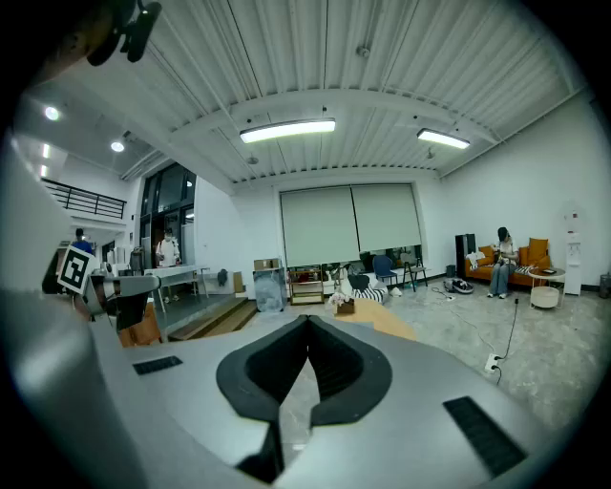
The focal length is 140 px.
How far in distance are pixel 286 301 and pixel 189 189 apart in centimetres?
472.2

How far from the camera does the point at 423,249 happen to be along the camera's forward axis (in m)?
3.133

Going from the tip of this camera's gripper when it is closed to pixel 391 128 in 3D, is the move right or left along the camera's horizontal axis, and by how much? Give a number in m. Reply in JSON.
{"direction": "right", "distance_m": 1.366}

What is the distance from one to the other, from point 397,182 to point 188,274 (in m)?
5.580

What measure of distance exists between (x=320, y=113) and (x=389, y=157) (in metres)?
1.960

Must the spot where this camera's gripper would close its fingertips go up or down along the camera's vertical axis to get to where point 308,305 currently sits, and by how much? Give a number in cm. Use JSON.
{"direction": "down", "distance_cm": 119.2}

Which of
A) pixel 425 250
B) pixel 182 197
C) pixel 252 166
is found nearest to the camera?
pixel 252 166

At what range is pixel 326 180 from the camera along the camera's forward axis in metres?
3.135

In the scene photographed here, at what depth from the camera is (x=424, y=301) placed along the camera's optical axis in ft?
6.589

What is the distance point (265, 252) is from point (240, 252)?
2.151 ft

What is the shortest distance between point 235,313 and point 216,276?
1243 millimetres

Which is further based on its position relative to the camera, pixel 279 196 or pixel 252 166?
pixel 279 196

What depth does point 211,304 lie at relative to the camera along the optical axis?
229.0 centimetres

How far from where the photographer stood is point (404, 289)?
2.751 meters

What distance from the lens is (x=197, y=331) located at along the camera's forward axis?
1400mm

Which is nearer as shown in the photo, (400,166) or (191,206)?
(400,166)

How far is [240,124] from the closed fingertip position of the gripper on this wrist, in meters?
2.431

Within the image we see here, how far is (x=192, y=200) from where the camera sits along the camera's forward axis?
3.615 m

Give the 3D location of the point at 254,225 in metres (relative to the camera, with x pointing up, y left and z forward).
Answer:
(0.430, 1.285, 3.249)

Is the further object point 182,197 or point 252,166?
point 182,197

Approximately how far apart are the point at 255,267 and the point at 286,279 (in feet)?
2.520

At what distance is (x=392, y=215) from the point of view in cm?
326.2

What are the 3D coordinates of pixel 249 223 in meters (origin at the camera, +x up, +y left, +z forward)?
(0.502, 1.411, 3.256)

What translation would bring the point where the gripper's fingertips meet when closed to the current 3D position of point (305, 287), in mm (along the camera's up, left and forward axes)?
(-888, 57, 2960)

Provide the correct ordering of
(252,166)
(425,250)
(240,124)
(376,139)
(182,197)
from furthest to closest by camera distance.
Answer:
(182,197) > (425,250) > (252,166) > (376,139) > (240,124)

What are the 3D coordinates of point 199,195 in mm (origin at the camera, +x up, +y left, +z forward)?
(1385, 3115, 3375)

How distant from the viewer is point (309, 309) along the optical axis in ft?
8.367
